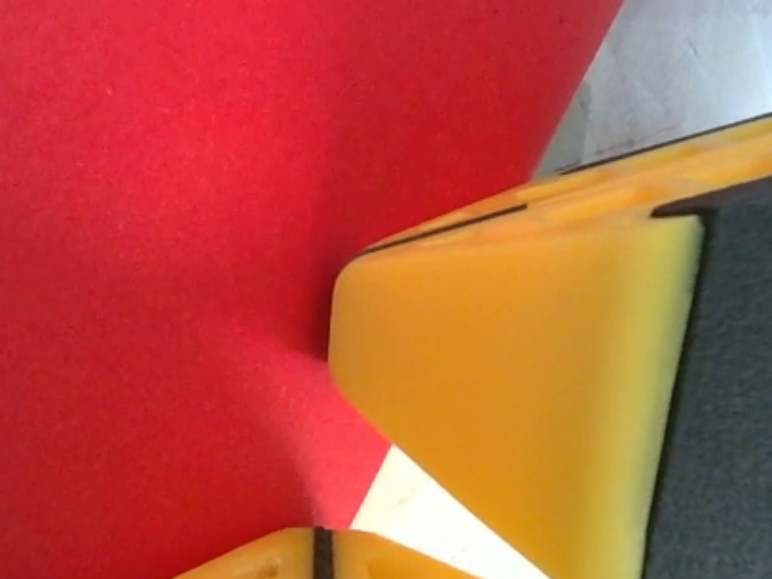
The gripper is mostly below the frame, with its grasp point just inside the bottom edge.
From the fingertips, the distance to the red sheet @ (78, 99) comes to 63 mm.
